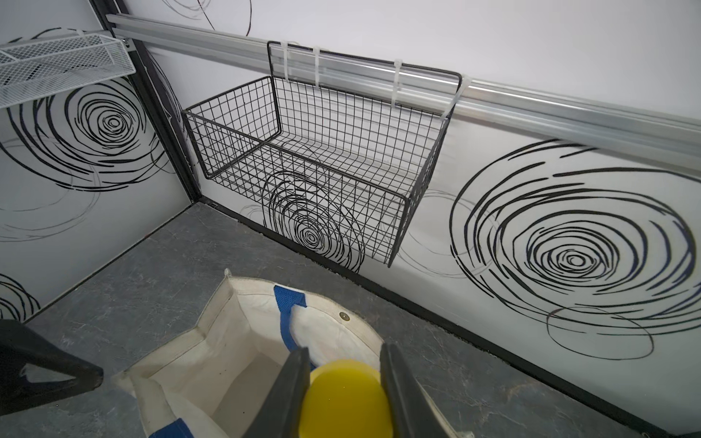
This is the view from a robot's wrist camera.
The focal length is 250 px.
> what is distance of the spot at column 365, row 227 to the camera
20.7 in
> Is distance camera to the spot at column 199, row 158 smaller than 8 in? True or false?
false
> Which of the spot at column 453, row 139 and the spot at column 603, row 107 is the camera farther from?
the spot at column 453, row 139
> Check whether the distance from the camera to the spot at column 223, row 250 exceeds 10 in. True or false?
true
